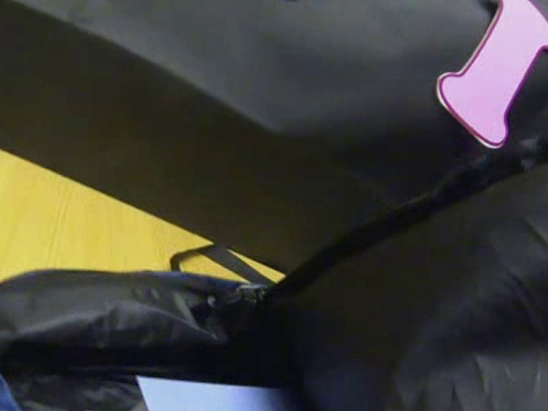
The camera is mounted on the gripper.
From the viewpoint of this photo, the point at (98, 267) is 35 centimeters away.
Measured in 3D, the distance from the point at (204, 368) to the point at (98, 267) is 18 centimeters.
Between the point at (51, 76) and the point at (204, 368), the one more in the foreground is the point at (204, 368).
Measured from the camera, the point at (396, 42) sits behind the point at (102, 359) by 32 centimeters.
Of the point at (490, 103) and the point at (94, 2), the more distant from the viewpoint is the point at (490, 103).
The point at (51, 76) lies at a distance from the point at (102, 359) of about 35 centimeters.
